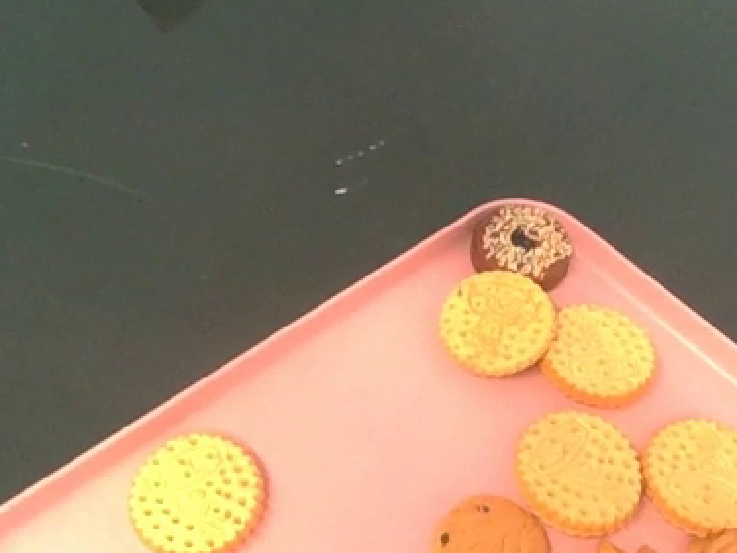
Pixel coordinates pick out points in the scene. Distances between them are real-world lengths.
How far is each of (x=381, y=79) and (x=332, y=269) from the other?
14.3 centimetres

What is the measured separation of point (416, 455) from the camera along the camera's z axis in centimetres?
33.1

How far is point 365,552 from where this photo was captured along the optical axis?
0.305 metres

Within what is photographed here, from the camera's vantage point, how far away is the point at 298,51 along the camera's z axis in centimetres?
49.0

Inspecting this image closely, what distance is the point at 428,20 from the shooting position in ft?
1.699

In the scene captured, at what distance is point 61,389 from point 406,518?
0.147 metres

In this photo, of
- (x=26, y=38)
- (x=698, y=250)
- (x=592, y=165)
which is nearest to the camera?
(x=698, y=250)

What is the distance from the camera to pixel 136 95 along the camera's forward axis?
0.456 meters

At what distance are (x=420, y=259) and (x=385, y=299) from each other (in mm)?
25

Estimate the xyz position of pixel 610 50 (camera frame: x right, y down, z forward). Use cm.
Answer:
(14.5, -13.6, 51.3)

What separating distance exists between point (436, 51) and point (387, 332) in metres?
0.208

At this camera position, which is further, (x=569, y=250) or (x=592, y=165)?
(x=592, y=165)

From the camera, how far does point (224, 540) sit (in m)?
0.294

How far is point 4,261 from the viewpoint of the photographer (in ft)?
1.237

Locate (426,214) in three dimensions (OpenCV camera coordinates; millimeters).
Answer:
(28, -30, 415)

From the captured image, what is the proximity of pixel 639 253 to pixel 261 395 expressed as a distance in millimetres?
193

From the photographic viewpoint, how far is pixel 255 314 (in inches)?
14.53

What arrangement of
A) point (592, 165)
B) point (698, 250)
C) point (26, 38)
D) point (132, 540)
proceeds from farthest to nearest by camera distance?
1. point (26, 38)
2. point (592, 165)
3. point (698, 250)
4. point (132, 540)

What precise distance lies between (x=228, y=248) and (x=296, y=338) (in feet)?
0.212

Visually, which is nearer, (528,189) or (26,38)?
(528,189)

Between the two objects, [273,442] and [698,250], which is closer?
[273,442]

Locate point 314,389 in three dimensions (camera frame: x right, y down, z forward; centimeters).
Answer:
(-2.2, 4.6, 34.5)

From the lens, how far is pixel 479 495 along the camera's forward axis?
32.3cm
